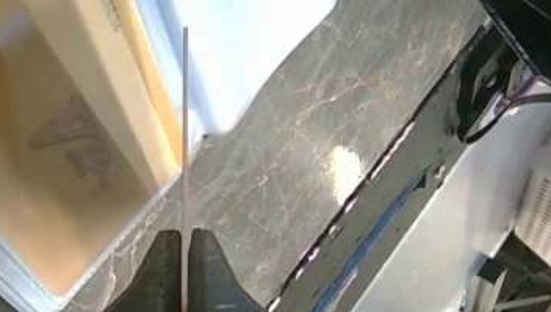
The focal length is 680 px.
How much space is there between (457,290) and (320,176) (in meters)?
0.558

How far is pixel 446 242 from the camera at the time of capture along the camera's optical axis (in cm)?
61.3

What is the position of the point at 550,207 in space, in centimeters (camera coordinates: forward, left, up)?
(82.1, -31.2, -5.9)

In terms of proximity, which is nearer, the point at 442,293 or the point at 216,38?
the point at 216,38

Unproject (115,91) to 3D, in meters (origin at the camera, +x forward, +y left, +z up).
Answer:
(0.152, 0.037, 0.015)

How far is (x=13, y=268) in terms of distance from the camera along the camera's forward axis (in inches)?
5.95

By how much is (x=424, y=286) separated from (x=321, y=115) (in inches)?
15.37

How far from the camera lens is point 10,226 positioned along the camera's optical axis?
0.144 meters

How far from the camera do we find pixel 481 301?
2.965ft

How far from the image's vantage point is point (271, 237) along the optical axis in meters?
0.293

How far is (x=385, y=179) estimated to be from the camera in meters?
0.384

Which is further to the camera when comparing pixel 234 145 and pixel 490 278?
pixel 490 278

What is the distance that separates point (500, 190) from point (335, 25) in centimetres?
51.3

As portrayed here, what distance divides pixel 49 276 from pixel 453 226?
48.4 cm

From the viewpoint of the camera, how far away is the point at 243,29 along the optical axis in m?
0.184

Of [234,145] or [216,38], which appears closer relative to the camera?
[216,38]

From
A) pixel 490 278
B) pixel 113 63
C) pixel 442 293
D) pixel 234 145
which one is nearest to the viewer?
pixel 113 63

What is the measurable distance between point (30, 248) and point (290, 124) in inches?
4.99

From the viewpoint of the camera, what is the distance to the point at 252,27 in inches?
7.36

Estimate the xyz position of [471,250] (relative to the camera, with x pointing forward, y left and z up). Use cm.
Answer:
(74.9, -20.5, -10.0)

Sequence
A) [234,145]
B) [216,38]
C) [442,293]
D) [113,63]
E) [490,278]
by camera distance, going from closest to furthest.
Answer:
[113,63], [216,38], [234,145], [442,293], [490,278]

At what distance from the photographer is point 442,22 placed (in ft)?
1.132

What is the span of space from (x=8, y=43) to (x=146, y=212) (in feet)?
0.252
